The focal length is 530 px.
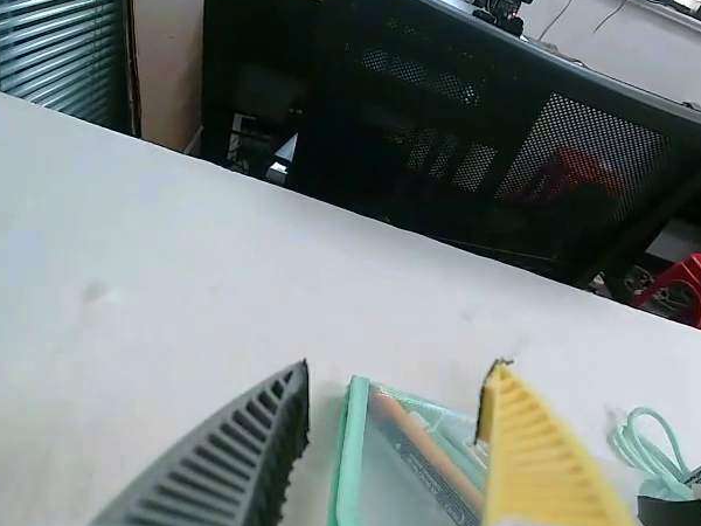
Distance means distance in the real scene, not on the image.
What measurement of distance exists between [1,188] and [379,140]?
37.6cm

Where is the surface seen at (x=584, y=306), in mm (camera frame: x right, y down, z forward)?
(216, 40, 490)

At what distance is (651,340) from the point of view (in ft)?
1.563

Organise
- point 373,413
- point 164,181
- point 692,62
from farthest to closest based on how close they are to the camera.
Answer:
point 692,62
point 164,181
point 373,413

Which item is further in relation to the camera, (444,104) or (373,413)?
(444,104)

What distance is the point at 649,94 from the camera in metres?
0.537

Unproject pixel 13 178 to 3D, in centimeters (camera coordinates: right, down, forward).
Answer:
(-25.7, -6.4, 40.0)

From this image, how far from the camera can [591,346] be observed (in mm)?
446

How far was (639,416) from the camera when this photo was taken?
39.6 cm

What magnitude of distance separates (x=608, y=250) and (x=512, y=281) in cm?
27.3

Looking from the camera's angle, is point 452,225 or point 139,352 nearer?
point 139,352

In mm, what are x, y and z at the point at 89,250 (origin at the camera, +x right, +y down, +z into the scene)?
(-182, -9, 367)

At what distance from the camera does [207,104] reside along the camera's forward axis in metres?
1.403

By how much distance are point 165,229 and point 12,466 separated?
205 mm

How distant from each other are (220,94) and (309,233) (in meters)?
1.089

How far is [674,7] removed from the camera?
1.585 m

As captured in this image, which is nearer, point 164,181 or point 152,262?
point 152,262

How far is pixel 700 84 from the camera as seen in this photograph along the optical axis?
5.459 feet

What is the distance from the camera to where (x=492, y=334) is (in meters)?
0.422

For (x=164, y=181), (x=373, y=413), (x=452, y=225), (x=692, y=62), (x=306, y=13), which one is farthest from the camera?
(x=692, y=62)

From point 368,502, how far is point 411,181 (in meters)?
0.436

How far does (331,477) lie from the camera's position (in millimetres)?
285

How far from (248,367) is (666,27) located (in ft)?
5.963
